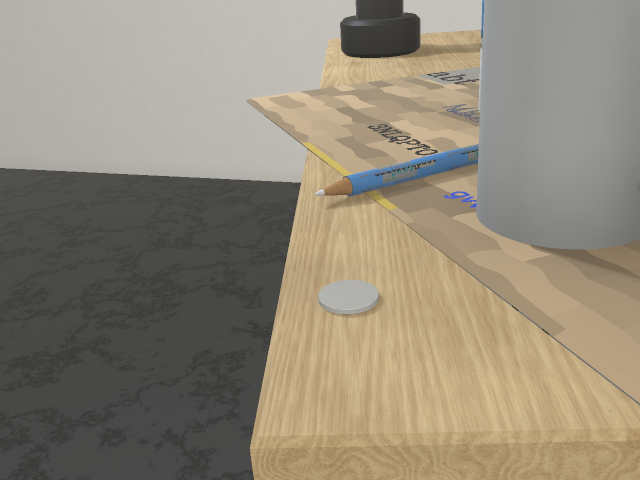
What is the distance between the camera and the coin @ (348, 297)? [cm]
21.5

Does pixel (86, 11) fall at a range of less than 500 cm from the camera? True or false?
true

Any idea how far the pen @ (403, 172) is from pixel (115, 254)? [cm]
236.1

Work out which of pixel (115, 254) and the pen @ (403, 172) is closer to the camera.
pen @ (403, 172)

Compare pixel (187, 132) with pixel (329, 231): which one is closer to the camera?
pixel (329, 231)

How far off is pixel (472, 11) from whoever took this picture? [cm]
259.4

